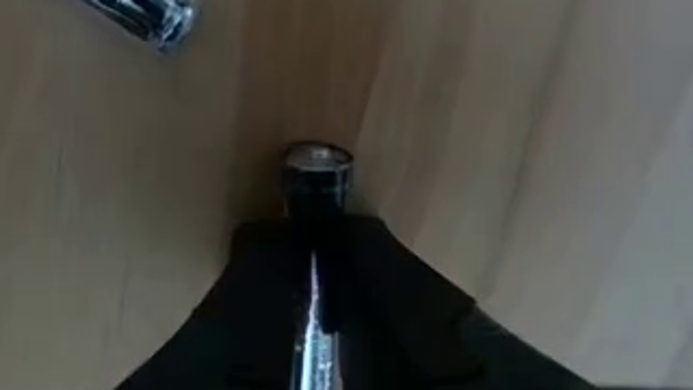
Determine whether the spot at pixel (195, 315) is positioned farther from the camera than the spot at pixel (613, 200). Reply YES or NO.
NO
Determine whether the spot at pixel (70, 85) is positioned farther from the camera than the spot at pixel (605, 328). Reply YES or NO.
NO
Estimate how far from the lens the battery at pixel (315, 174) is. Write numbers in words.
ten centimetres
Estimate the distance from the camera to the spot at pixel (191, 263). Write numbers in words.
ten centimetres
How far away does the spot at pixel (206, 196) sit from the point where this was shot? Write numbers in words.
ten centimetres
